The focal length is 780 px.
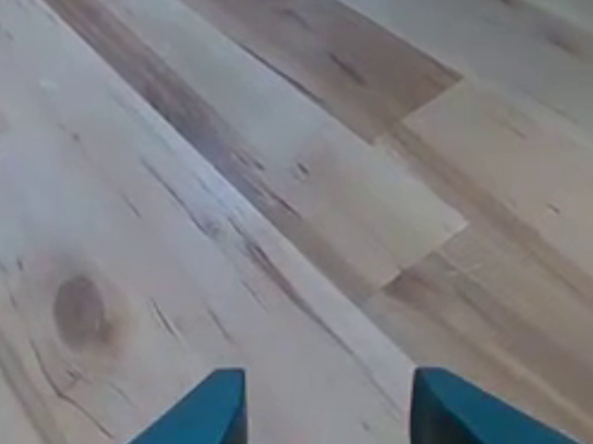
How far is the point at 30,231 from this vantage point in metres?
0.273

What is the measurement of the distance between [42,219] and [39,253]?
0.052 ft

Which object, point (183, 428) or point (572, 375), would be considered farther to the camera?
point (572, 375)

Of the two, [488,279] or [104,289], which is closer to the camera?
[488,279]

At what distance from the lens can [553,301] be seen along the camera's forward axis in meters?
0.213

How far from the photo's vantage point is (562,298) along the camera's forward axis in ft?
0.699

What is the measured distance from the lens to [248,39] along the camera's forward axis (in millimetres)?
320

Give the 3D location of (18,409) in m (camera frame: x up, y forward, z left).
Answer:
(-0.055, 0.224, 0.082)

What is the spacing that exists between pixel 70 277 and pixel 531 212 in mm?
147

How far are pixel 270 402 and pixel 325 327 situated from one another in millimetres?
27

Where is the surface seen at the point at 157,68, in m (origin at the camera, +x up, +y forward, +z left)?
(0.062, 0.320, 0.057)

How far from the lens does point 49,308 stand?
0.248 m

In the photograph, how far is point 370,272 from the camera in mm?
232

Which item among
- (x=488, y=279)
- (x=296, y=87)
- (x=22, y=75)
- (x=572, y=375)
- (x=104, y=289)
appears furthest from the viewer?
(x=22, y=75)

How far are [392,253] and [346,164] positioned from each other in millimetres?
42

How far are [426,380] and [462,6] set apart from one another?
23.1 centimetres

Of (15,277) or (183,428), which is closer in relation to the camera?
(183,428)

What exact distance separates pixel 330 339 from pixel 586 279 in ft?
0.236

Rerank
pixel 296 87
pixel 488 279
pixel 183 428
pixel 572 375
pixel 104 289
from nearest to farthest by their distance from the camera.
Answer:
1. pixel 183 428
2. pixel 572 375
3. pixel 488 279
4. pixel 104 289
5. pixel 296 87

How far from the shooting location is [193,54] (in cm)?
32.1

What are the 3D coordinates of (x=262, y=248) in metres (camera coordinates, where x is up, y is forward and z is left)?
(-0.009, 0.246, 0.011)

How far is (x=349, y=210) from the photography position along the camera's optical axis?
0.249m

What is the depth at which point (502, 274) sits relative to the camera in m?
0.222
